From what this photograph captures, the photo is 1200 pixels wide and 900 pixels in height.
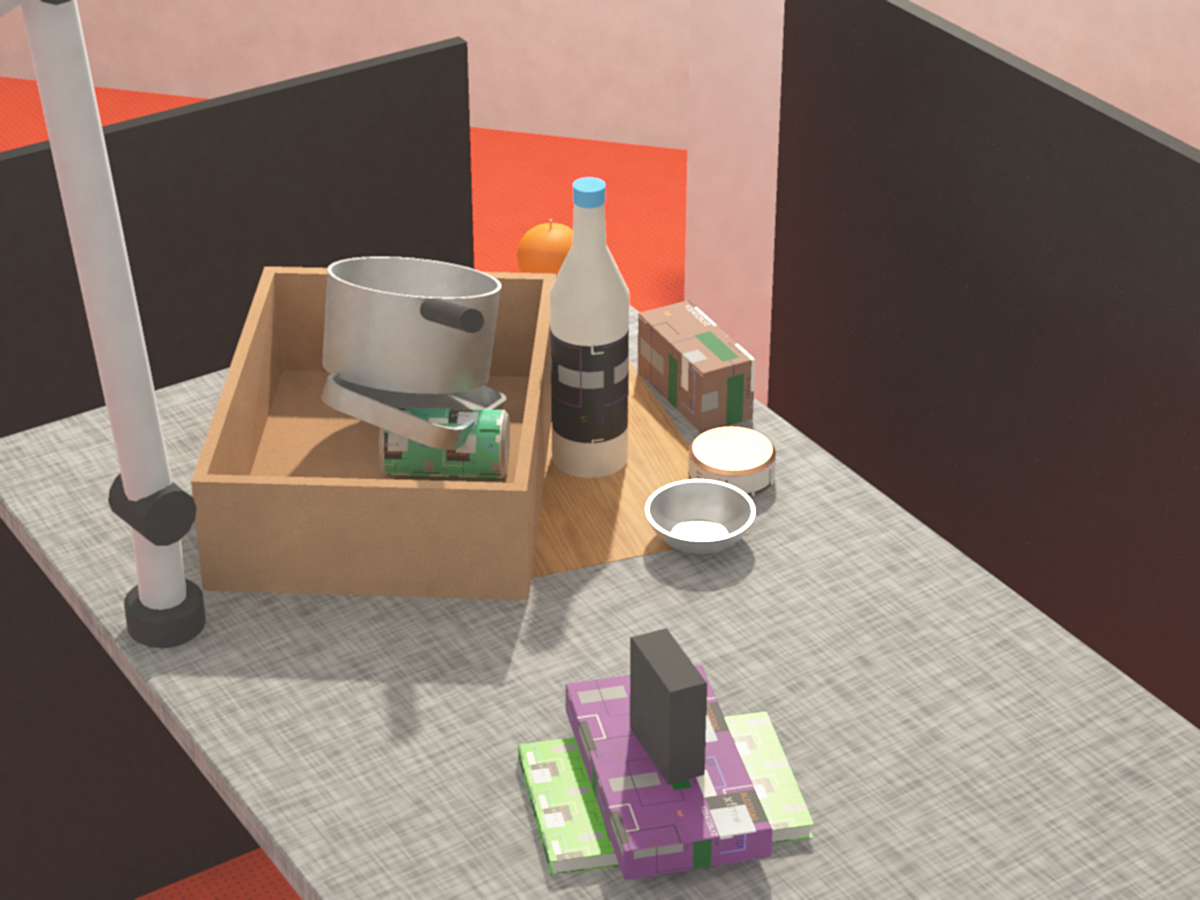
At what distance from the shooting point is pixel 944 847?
197.4 centimetres

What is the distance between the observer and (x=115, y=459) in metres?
2.45

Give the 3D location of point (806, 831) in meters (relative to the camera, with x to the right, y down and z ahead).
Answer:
(0.166, 0.306, 1.980)

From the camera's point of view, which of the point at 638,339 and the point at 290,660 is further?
the point at 638,339

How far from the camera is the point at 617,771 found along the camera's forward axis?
1.98 meters

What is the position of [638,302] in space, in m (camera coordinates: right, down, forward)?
(0.071, -0.271, 4.545)

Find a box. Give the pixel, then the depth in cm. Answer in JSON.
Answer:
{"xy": [696, 366], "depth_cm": 246.6}

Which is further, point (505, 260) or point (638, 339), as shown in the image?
point (505, 260)

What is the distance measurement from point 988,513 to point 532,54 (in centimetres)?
251.3

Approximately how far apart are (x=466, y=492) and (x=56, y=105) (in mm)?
517

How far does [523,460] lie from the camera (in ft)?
7.32

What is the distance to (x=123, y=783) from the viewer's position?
3.11 m

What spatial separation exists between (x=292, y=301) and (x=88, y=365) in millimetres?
370

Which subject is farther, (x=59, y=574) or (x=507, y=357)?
(x=507, y=357)

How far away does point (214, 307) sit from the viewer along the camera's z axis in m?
2.86

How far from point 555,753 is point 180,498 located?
0.40 metres

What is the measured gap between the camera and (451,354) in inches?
93.17

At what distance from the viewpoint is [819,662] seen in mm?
2177
